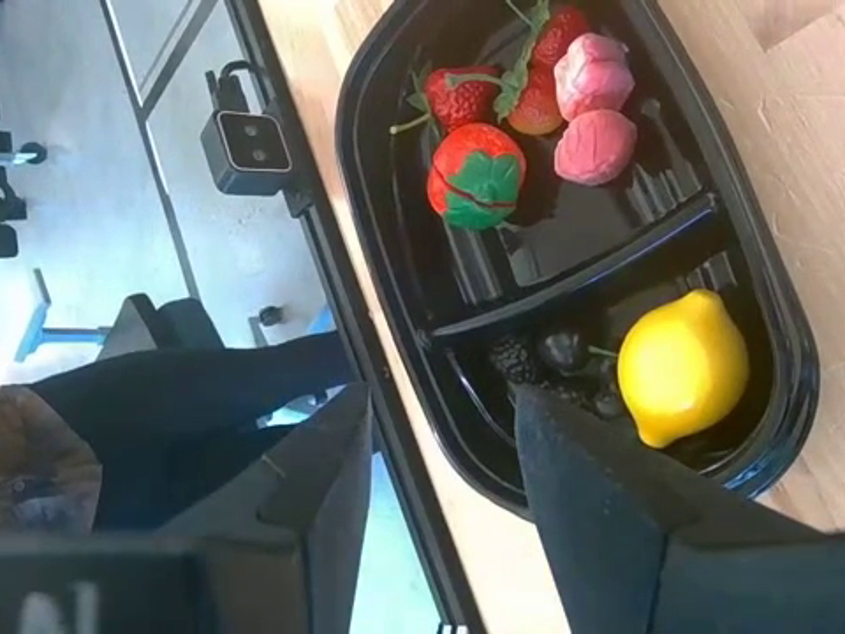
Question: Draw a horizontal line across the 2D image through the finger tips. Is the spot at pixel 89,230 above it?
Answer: Yes.

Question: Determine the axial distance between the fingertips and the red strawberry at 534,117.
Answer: 16.5 centimetres.

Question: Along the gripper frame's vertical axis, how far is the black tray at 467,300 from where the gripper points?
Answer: 3.7 centimetres down.

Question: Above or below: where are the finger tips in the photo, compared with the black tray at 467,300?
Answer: Below.

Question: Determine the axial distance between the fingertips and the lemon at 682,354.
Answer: 8.3 centimetres.

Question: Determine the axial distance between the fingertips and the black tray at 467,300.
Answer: 17.6 centimetres.

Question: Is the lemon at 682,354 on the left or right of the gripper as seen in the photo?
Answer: Right.

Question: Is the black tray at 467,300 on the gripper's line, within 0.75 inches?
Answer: No.

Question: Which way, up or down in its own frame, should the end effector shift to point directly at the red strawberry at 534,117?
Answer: Up.

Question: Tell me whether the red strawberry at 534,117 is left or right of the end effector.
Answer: Right.

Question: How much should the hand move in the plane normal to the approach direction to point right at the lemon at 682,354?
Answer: 8.6 centimetres right, then 2.5 centimetres down.

